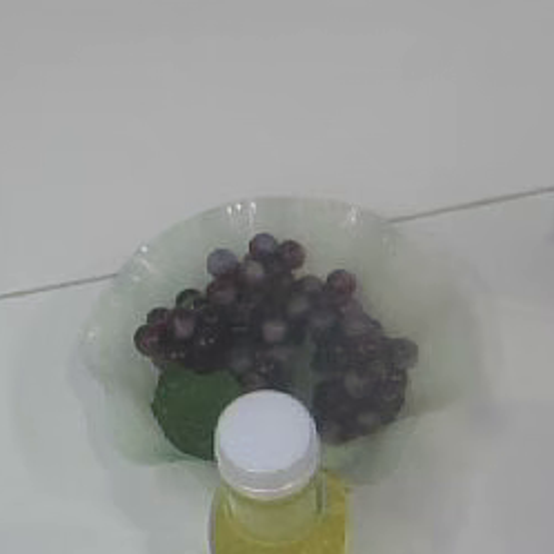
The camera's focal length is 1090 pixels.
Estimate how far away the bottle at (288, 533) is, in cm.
47.6
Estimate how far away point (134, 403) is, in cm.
62.4
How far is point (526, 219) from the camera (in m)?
0.728
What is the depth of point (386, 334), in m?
0.648
